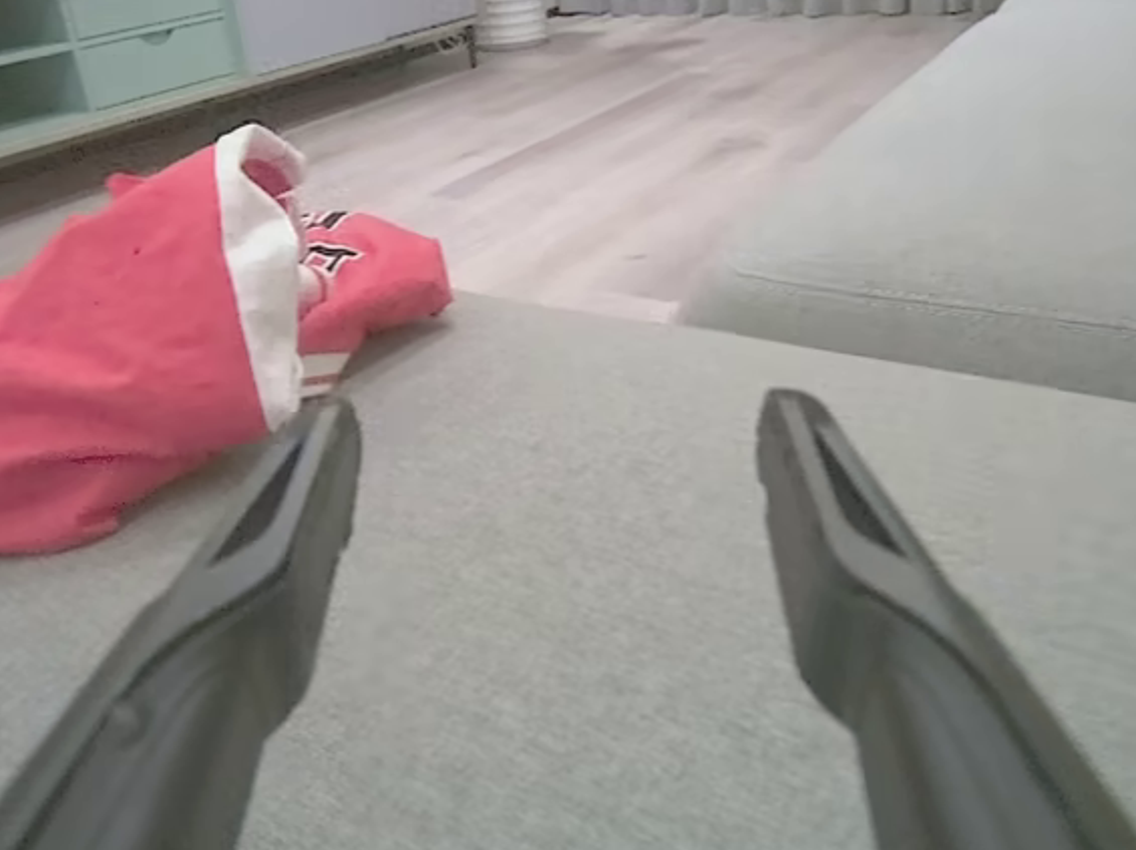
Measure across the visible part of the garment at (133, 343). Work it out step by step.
Real span ≈ 10.3 cm
Edges: (56, 235), (216, 459)
Span in the image = √((216 - 56)² + (459 - 235)²) = 275 px
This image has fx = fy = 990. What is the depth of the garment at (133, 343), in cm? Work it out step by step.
Depth = focal length × real span / span in the image = 990 × 10.3 / 275 = 37.1 cm
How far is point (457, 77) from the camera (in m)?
3.208
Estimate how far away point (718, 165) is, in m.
2.034
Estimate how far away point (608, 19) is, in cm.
418.5
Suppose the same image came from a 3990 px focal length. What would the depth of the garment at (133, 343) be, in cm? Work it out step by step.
Depth = focal length × real span / span in the image = 3990 × 10.3 / 275 = 149.4 cm
